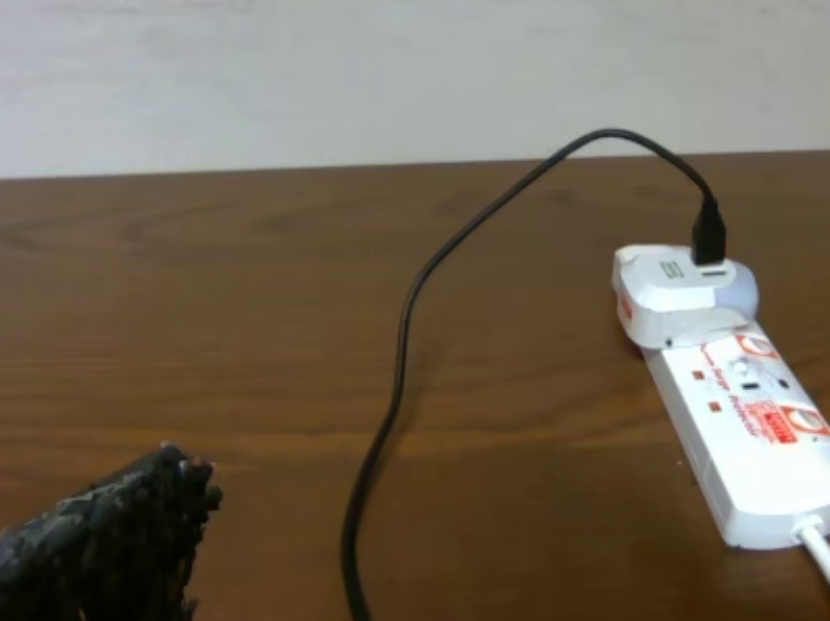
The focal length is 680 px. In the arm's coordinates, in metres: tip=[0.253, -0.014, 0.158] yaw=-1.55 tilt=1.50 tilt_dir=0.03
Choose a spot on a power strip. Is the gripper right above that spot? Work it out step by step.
Power strip: at (753, 432)
Where the gripper would land: below the picture
Error right in the picture ≈ 0.102 m
Error up in the picture ≈ 0.159 m
Picture right, in the arm's axes = (cos(yaw), sin(yaw)) = (cos(-1.55), sin(-1.55)) = (0.021, -1.000)
Picture up, in the arm's axes = (-sin(yaw), cos(yaw)) = (1.000, 0.021)
Move = error right × picture right + error up × picture up = 0.102 × (0.021, -1.000) + 0.159 × (1.000, 0.021) = (0.161, -0.099) m
Goal = tip + move = (0.253, -0.014) + (0.161, -0.099) = (0.414, -0.113) m
Distance to move = √(0.161² + (-0.099)²) = 0.189 m
Lined up (within 0.02 m)? 0.189 ≥ 0.02, so no
